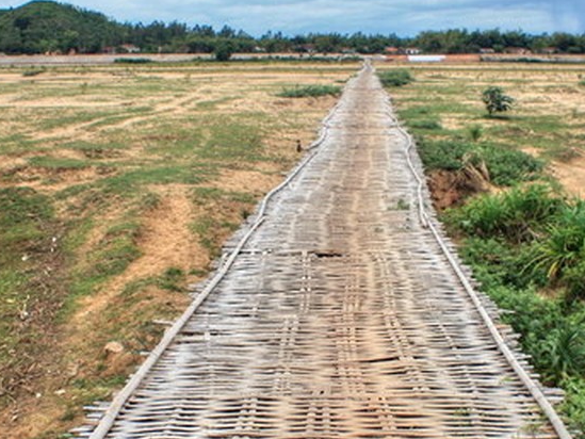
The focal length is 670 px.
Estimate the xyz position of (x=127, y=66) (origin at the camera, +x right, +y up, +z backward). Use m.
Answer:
(-13.02, 12.03, -56.65)

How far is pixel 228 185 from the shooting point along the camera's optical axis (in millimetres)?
12922

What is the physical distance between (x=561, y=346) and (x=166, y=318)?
4062 millimetres

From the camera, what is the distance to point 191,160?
15243 millimetres

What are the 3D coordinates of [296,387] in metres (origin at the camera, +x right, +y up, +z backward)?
(0.04, -1.33, -5.16)

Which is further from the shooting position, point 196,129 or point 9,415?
point 196,129

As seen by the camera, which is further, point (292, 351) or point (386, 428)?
point (292, 351)

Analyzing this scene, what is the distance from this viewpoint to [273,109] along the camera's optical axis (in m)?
25.7

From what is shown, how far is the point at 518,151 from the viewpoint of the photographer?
1643 centimetres

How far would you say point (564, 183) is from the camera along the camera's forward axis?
47.7 ft

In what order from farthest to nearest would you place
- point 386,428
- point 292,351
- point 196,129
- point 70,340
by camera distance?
point 196,129
point 70,340
point 292,351
point 386,428

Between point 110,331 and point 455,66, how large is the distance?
180 feet

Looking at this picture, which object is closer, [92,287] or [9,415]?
[9,415]

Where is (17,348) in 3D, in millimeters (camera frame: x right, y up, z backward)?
(-2907, -1400, -7287)

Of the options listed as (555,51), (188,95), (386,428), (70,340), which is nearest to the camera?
(386,428)

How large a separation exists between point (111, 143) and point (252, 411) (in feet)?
46.4

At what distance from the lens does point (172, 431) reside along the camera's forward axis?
4.65 m

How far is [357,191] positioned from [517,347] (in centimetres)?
645

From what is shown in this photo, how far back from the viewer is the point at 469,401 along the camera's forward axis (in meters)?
4.84

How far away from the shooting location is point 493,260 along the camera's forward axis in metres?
9.18

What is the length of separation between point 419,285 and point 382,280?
17.2 inches

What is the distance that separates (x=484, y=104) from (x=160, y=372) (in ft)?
77.3

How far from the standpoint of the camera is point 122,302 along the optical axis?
7948 mm
